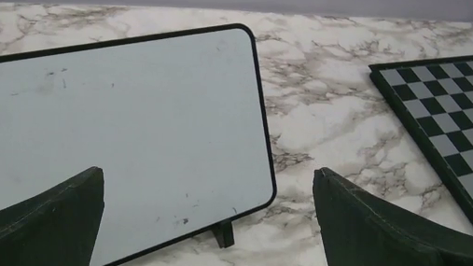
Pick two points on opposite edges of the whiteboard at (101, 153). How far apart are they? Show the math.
Actual size ≈ 20.6 cm
Edges: (87, 45), (116, 261)
Size in pixels = √((116 − 87)² + (261 − 45)²) = 218 px
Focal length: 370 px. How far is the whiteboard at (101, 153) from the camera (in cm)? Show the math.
Distance from the camera = focal length × actual size / size in pixels = 370 × 20.6 / 218 = 35.0 cm
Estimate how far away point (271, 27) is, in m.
0.68
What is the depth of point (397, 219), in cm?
9.1
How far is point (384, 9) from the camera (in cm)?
77.1
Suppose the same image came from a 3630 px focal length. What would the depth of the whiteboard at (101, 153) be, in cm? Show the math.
Distance from the camera = focal length × actual size / size in pixels = 3630 × 20.6 / 218 = 343.0 cm
